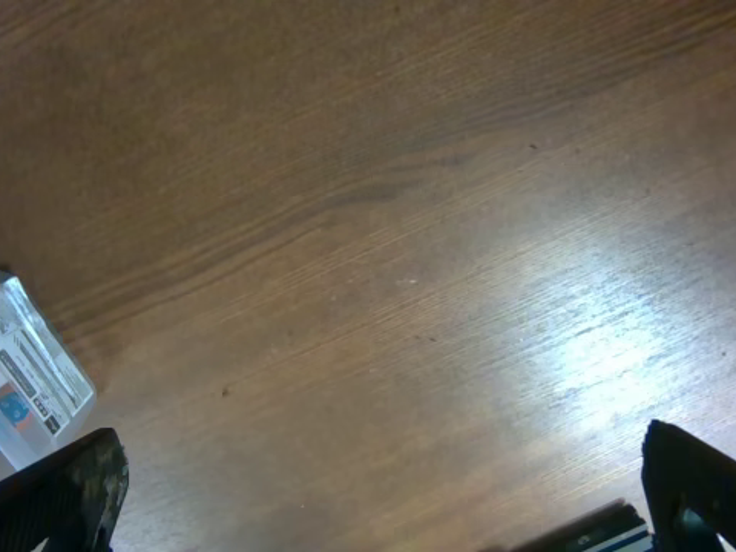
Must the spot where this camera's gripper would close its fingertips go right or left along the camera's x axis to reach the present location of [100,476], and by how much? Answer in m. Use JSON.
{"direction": "left", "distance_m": 0.046}

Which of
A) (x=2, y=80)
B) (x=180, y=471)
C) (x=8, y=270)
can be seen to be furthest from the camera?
(x=180, y=471)

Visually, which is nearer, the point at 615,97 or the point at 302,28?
the point at 302,28

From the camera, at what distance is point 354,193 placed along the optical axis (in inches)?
12.79

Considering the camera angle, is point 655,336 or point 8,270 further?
point 655,336

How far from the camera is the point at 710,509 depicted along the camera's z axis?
0.247ft

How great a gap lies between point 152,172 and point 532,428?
32.8cm

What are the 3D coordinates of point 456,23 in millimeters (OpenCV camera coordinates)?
(54, -154, 302)

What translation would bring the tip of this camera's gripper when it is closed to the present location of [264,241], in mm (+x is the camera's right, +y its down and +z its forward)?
(-68, -57, 234)

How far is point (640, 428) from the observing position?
391 mm

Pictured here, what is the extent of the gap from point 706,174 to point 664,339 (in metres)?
0.122

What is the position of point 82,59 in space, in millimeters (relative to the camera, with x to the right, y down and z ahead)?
(-170, -129, 291)

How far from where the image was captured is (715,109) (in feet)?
1.076

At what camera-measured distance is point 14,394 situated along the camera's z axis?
269mm

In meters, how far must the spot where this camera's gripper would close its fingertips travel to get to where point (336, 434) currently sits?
0.290

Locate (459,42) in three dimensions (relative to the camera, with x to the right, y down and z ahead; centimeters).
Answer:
(5.6, -14.4, 30.5)

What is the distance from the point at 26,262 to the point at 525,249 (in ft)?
1.088

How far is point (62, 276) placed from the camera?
12.77 inches

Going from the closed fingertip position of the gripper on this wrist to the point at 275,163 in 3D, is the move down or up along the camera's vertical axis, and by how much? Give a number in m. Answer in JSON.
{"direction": "up", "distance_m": 0.106}

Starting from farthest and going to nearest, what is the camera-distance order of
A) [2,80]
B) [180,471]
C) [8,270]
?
[180,471], [8,270], [2,80]

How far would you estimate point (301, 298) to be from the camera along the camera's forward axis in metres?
0.341

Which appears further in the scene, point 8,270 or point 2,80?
point 8,270

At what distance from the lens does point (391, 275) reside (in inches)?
13.44

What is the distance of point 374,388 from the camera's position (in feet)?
1.193

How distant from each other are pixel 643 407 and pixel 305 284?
0.278 metres

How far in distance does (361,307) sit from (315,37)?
0.174 metres

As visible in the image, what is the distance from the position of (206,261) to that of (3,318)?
119 millimetres
